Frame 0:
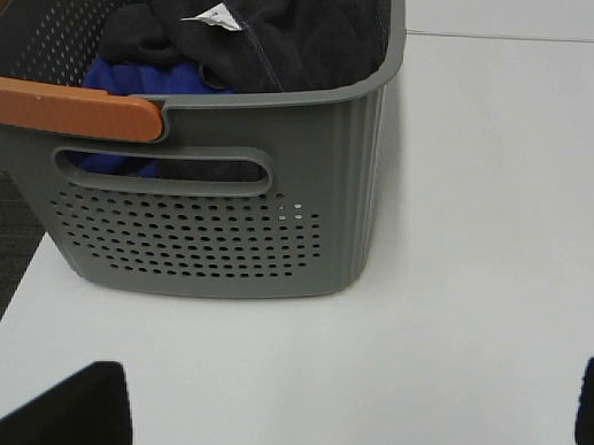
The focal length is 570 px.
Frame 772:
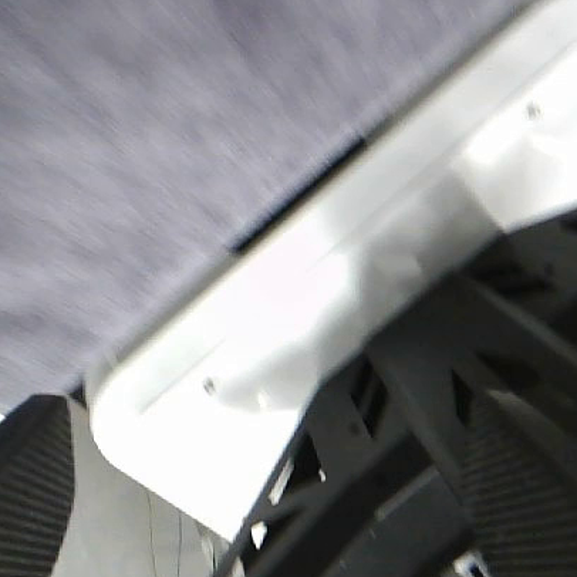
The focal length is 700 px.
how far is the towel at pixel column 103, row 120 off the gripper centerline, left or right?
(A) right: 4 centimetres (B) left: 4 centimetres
B
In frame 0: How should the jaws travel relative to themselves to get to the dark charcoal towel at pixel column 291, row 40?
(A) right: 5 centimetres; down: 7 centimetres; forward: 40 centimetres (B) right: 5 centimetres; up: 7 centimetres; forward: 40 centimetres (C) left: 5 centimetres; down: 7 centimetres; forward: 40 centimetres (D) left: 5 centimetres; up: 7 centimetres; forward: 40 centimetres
D
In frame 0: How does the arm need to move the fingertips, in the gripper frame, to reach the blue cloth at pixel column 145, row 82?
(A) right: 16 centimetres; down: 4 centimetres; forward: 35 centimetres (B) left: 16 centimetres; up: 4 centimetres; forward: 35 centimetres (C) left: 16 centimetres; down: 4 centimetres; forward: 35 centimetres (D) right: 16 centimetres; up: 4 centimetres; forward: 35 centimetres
B
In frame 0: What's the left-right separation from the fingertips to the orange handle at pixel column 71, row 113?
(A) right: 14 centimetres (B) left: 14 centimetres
B
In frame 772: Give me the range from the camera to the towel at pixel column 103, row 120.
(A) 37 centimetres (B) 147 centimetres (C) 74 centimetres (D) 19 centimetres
D
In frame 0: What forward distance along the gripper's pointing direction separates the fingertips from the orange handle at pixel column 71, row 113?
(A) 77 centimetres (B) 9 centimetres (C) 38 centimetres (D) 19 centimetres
D
